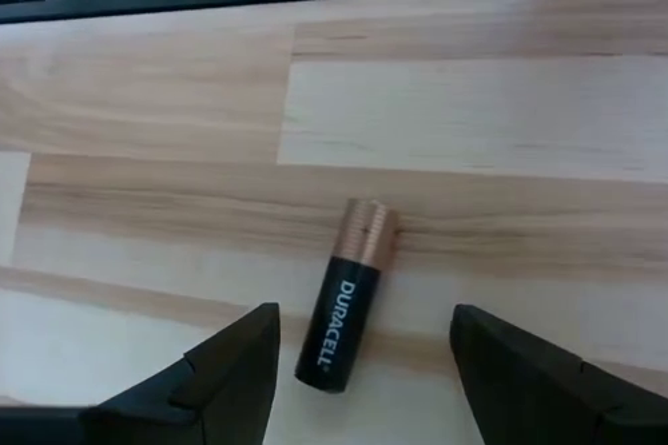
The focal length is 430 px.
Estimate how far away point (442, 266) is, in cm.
11.1
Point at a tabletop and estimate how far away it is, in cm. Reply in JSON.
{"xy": [498, 120], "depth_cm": 11.3}
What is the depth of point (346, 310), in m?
0.105
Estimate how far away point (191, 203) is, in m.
0.136
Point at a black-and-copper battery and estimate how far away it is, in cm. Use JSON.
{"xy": [344, 294], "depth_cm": 10.5}
